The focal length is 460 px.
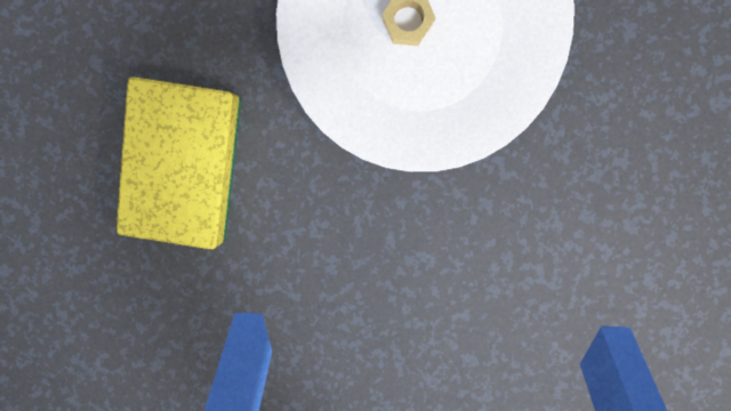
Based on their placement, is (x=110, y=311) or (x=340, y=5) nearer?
(x=340, y=5)

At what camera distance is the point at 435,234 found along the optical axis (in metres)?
0.357

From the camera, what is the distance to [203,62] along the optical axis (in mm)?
343

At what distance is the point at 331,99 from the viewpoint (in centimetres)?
33.1

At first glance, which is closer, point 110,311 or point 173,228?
point 173,228

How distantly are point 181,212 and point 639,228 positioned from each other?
1.131 ft

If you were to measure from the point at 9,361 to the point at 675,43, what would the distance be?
578 mm

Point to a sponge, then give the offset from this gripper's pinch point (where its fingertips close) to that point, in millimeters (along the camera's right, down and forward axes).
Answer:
(177, 162), offset (-151, -67, 202)

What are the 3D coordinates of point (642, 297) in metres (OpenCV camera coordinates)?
(0.217, 0.072, 0.360)

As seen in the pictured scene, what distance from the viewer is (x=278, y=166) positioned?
353 mm

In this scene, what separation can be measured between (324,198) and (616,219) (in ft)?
0.735

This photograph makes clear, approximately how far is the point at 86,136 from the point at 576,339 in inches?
16.35

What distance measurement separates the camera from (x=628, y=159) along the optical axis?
34.5cm

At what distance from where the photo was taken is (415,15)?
33.0cm

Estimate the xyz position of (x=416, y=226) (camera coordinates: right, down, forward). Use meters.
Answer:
(0.039, 0.016, 0.357)

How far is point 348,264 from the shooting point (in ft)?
1.190

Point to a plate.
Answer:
(428, 82)

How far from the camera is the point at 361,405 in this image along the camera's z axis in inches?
14.96

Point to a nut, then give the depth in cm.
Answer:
(404,37), 31.6 cm

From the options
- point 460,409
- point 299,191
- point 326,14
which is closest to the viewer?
point 326,14
